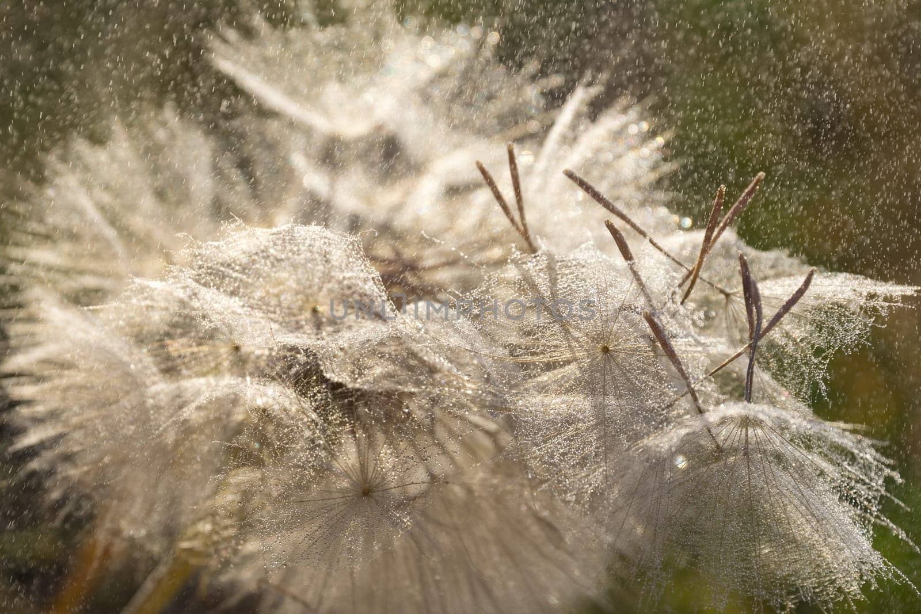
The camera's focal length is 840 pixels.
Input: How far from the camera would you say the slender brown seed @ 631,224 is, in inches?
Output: Looking through the camera, the slender brown seed @ 631,224 is about 3.4 inches away.
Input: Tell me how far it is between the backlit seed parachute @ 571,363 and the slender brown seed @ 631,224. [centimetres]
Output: The estimated distance from the slender brown seed @ 631,224 to the backlit seed parachute @ 571,363 is 1.7 centimetres.
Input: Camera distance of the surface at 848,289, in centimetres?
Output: The surface at 848,289 appears at a camera distance of 8.7 centimetres.
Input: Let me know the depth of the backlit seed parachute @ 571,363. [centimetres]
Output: From the viewpoint of this photo, the backlit seed parachute @ 571,363 is 8.0 centimetres away.
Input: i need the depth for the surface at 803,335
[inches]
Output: The surface at 803,335 has a depth from the camera of 3.6 inches.
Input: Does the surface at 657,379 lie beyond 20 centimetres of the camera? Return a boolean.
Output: False
